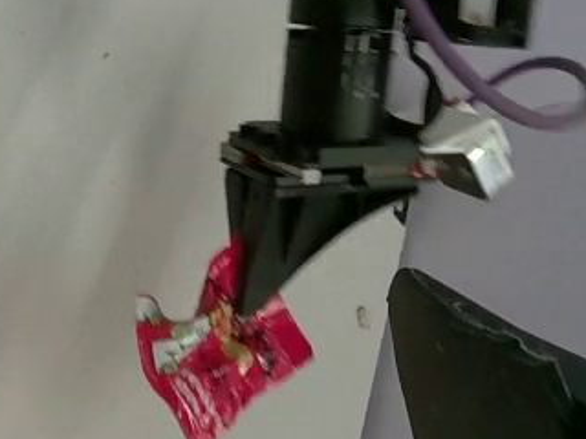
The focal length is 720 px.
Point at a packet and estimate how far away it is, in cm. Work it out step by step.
Location: (211, 364)
Edge pixels: (152, 388), (282, 301)
Size in pixels = √((282 − 152)² + (388 − 301)²) = 156 px
True size ≈ 8.9 cm
Distance = focal length × true size ÷ size in pixels = 720 × 8.9 ÷ 156 = 41.1 cm
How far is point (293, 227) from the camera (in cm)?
38.4
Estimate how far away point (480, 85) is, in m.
0.351
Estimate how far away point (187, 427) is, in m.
0.372
